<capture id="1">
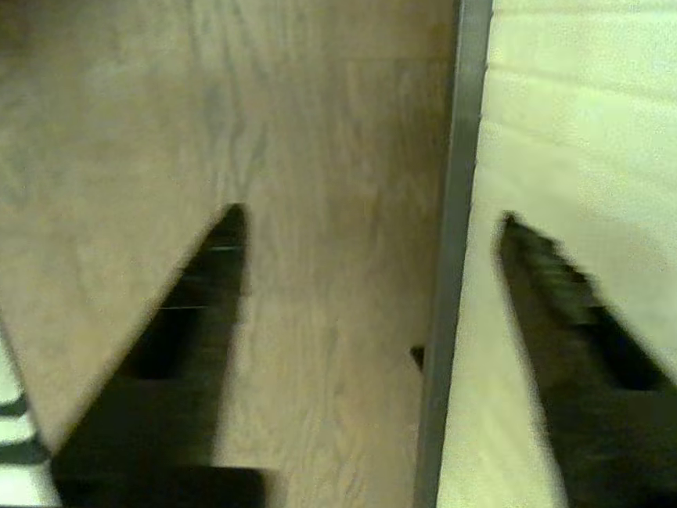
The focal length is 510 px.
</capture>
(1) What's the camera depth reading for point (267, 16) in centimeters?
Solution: Approx. 43.7 cm.
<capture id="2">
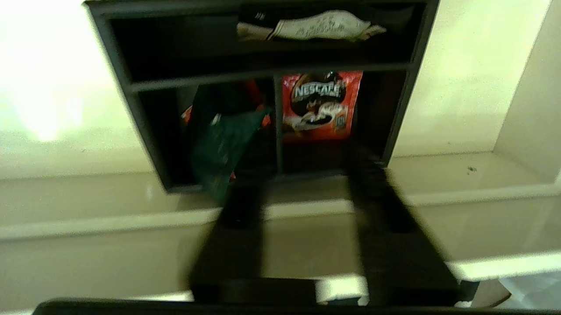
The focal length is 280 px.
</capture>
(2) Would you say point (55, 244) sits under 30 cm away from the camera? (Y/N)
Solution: Y.
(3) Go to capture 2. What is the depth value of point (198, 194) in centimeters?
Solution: Approx. 22.1 cm.
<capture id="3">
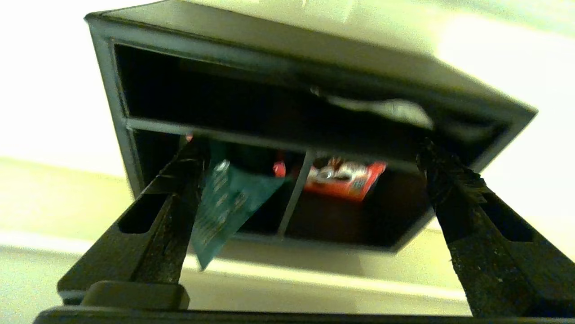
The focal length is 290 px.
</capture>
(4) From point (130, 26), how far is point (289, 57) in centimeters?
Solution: Approx. 5.5 cm.
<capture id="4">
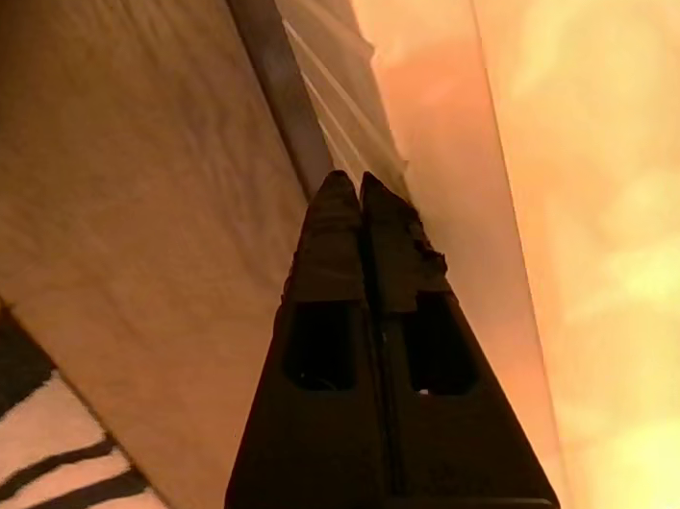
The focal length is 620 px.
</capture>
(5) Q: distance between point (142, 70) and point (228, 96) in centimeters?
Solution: Approx. 7.2 cm.
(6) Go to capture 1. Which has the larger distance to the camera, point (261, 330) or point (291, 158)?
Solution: Point (261, 330).
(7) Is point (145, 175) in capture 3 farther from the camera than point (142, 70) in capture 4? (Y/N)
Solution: N.
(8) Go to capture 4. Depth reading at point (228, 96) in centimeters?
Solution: Approx. 51.1 cm.
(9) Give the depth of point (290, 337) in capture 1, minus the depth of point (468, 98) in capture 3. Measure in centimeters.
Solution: 46.9 cm.
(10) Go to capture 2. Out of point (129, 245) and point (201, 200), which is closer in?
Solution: Point (129, 245).
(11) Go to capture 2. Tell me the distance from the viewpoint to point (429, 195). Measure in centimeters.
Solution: Approx. 21.9 cm.
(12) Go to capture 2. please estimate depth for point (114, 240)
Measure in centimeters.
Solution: Approx. 19.1 cm.
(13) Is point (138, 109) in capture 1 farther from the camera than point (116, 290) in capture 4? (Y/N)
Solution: N.
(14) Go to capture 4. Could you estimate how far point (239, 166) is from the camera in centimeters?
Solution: Approx. 54.6 cm.
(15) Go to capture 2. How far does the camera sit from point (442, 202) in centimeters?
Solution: Approx. 22.0 cm.
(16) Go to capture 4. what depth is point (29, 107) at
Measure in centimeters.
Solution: Approx. 47.7 cm.
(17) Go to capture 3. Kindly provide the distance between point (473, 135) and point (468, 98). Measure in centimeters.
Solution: Approx. 2.7 cm.
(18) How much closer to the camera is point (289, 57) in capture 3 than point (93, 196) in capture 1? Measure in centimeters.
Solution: 36.3 cm.
